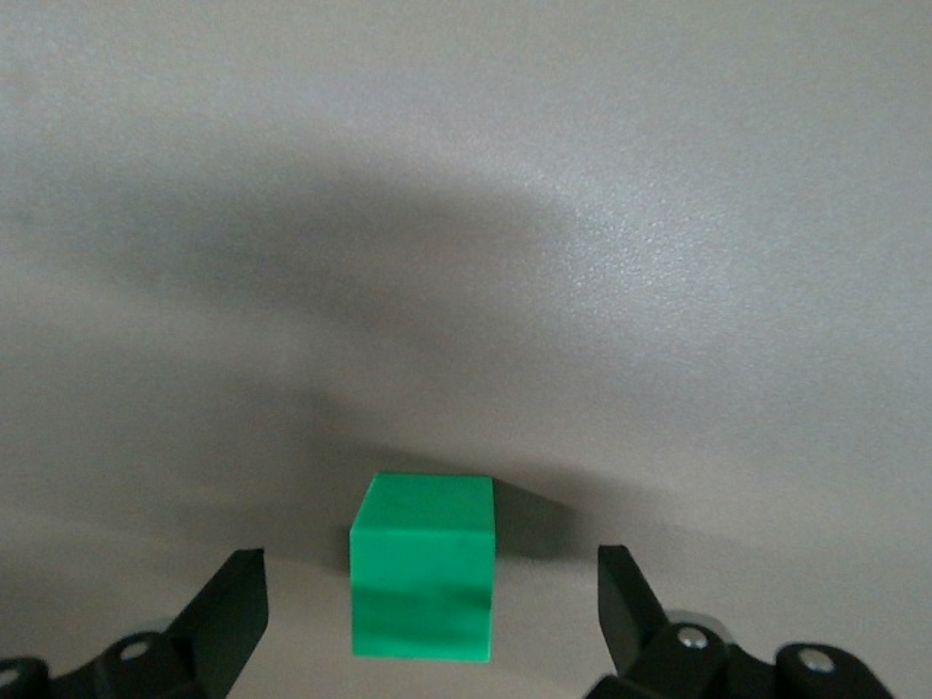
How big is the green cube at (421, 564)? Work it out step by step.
Real size ≈ 4.6 cm
Edge pixels: (418, 657), (425, 476)
Apparent size = √((425 - 418)² + (657 - 476)²) = 181 px
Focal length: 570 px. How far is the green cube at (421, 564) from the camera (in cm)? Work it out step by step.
Depth = focal length · real size / apparent size = 570 · 4.6 / 181 = 14.5 cm
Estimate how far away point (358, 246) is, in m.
0.151
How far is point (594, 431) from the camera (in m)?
0.160
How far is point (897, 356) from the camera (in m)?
0.153
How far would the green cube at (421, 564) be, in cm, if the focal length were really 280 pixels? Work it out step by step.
Depth = focal length · real size / apparent size = 280 · 4.6 / 181 = 7.1 cm
